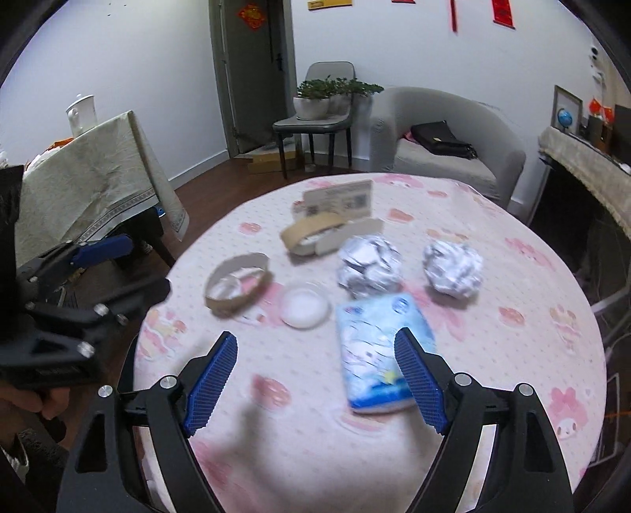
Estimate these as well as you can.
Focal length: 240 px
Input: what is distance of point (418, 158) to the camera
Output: Approximately 879 millimeters
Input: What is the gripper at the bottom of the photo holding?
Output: The gripper is open and isn't holding anything.
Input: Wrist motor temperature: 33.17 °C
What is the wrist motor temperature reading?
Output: 33.17 °C
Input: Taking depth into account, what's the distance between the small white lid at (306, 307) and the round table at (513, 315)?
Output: Approximately 183 millimeters
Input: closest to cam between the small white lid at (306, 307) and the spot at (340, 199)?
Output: The small white lid
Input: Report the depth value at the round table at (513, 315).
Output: Approximately 156 millimeters
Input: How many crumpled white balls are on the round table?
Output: Two.
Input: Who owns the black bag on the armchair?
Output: The photo can't show who owns the black bag.
